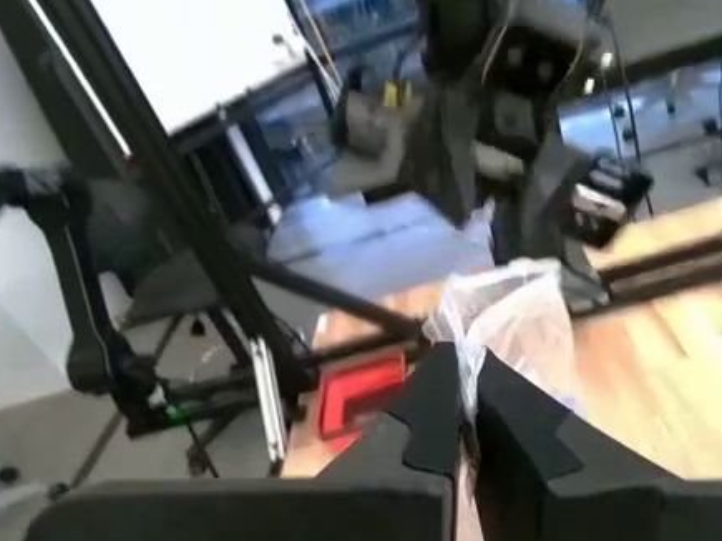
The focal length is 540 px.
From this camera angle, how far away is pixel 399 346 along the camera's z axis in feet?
2.429

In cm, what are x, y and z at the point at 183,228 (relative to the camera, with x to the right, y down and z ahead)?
(-20.6, -4.9, 65.1)

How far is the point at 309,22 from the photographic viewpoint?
3.243 m

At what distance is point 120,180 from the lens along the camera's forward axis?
6.487 feet

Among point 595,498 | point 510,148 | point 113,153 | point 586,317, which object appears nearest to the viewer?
point 595,498

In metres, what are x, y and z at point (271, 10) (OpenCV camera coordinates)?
(-0.496, -1.457, 3.069)

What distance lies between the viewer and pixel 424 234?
2778 mm

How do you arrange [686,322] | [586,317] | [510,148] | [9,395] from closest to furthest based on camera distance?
[510,148], [686,322], [586,317], [9,395]

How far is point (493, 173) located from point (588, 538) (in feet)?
0.912

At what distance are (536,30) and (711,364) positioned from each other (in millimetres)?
453

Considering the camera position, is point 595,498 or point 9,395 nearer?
point 595,498

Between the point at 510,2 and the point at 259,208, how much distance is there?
10.331 feet

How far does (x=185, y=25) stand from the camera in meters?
2.781

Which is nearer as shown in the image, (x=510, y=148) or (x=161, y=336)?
(x=510, y=148)

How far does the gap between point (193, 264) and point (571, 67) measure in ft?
5.758

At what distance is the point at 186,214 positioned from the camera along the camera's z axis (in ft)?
2.108

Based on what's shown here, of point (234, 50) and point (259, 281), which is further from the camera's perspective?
point (234, 50)

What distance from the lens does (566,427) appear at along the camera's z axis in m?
0.068

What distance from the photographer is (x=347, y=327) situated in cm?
84.7

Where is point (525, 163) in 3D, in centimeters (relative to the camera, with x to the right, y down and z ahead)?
(9.4, -6.1, 29.8)

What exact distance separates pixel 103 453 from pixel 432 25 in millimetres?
2397

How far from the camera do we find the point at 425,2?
13.05 inches

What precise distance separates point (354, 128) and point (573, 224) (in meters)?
0.143
